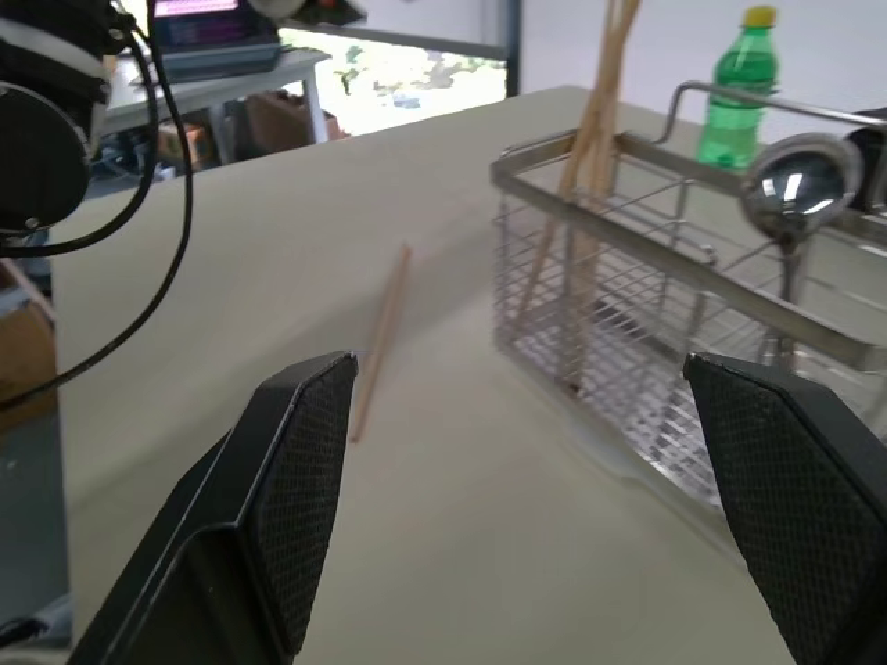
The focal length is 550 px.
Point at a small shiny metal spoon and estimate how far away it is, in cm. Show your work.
Location: (798, 186)
Endpoints: (743, 181), (824, 225)
Size in pixels = sqrt((824 - 743)**2 + (225 - 181)**2) = 92 px
Physical size ~ 3.8 cm
Depth = focal length * physical size / size in pixels = 550 * 3.8 / 92 = 22.7 cm
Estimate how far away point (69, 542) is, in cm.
28.4
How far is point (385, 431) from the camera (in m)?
0.333
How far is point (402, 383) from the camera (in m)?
0.367
